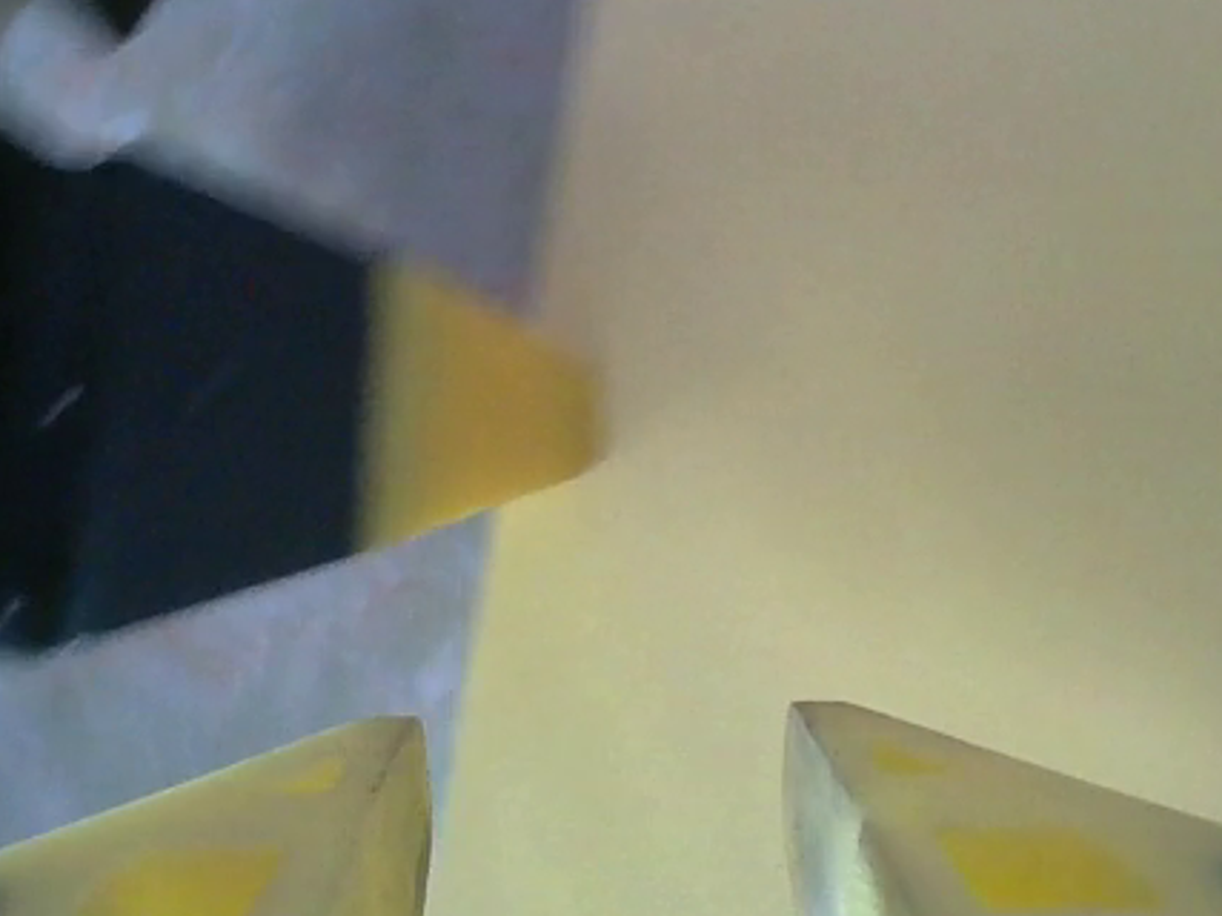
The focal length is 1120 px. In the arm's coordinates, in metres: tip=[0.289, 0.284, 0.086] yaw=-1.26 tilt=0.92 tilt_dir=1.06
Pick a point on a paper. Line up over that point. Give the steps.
Paper: at (977, 210)
Where the gripper would land: (986, 671)
Error right in the picture ≈ 0.006 m
Error up in the picture ≈ 0.063 m
Picture right, in the arm's axes = (cos(yaw), sin(yaw)) = (cos(-1.26), sin(-1.26)) = (0.306, -0.952)
Picture up, in the arm's axes = (-sin(yaw), cos(yaw)) = (0.952, 0.306)
Move = error right * picture right + error up * picture up = 0.006 * (0.306, -0.952) + 0.063 * (0.952, 0.306) = (0.062, 0.014) m
New position = tip + move = (0.289, 0.284) + (0.062, 0.014) = (0.351, 0.298) m
Length of the move = sqrt(0.062^2 + 0.014^2) = 0.064 m
Lined up to begin with (within 0.02 m)? 0.064 >= 0.02, so no
